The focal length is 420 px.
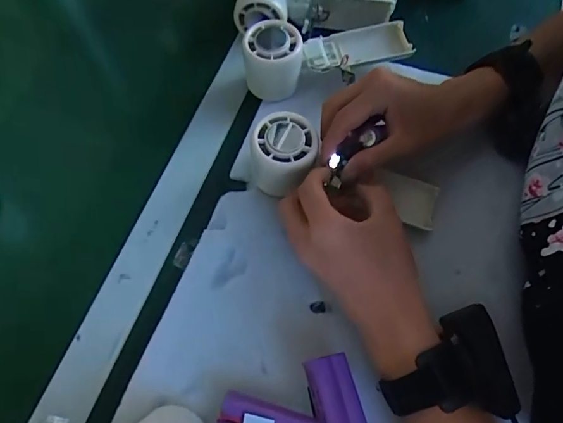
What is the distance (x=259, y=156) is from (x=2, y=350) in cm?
38.3

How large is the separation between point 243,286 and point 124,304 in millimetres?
104

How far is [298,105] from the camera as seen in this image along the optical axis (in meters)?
0.43

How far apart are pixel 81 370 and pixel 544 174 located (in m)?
0.38

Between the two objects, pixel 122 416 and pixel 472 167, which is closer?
pixel 122 416

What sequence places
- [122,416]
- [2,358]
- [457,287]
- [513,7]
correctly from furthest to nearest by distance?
1. [513,7]
2. [2,358]
3. [457,287]
4. [122,416]

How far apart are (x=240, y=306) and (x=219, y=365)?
0.05m

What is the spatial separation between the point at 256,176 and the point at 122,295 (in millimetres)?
154

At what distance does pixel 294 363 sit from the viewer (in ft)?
1.06

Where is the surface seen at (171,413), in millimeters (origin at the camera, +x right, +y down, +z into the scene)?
(-77, 140, 293)

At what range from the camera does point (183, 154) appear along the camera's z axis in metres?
0.42

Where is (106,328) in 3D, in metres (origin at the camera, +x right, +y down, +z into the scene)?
(-0.145, 0.097, 0.350)

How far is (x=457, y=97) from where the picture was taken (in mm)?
345

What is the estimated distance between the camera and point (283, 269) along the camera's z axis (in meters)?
0.36

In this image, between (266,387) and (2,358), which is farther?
(2,358)

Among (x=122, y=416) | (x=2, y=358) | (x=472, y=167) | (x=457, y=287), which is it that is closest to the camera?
(x=122, y=416)

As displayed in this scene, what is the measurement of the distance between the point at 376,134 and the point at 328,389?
0.629 ft

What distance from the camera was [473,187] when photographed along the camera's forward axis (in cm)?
36.4

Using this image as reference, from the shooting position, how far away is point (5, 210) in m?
0.42

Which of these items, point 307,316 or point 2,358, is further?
point 2,358

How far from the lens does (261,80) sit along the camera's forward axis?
399 mm

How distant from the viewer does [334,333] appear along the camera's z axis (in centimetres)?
33.3

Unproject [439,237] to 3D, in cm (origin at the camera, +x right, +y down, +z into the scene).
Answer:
(13.2, 2.2, 35.2)
